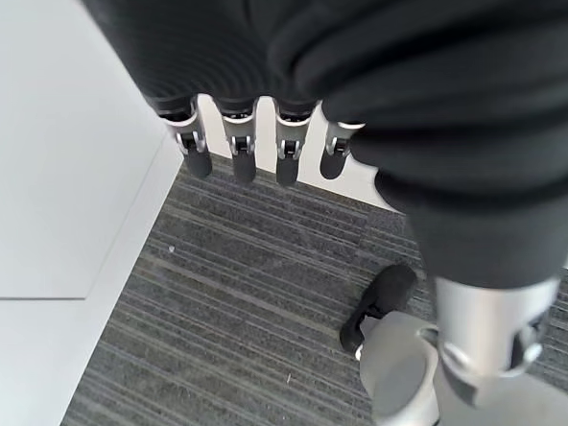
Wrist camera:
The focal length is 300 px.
Between the spot at pixel <323, 248> and the spot at pixel <105, 84>, which is further from where the shot was taken? Return JSON.
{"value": "spot at pixel <323, 248>"}
Give the depth of the spot at pixel <56, 362> relative to the camera. Use m. Return JSON.
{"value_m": 0.516}
The spot at pixel <206, 347> is how far from the camera? Use m. Return JSON.
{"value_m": 0.570}
